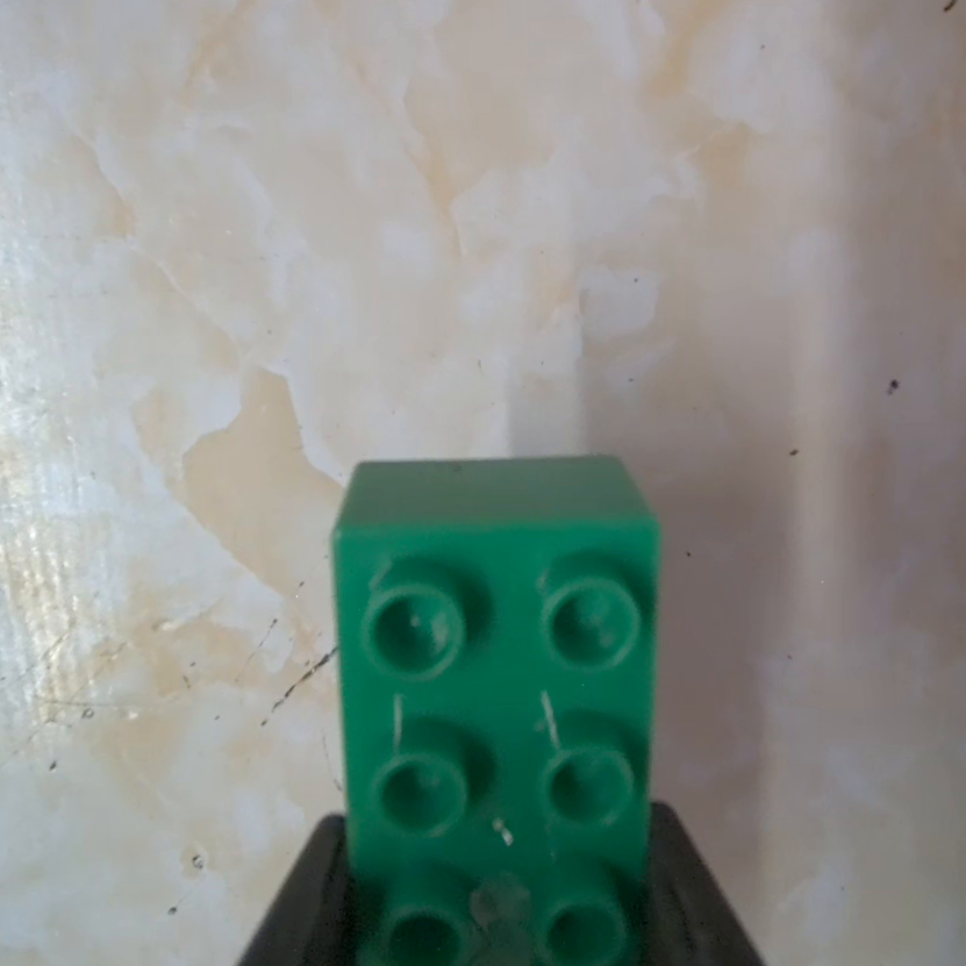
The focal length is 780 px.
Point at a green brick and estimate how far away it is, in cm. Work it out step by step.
Pixel: (493, 562)
Opposite edges: (346, 787), (648, 778)
Apparent span = √((648 - 346)² + (787 - 778)²) = 302 px
True span ≈ 3.1 cm
Distance = focal length · true span / apparent span = 780 · 3.1 / 302 = 8.0 cm
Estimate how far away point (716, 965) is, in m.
0.069
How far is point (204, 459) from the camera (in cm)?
15.5
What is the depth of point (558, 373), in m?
0.161
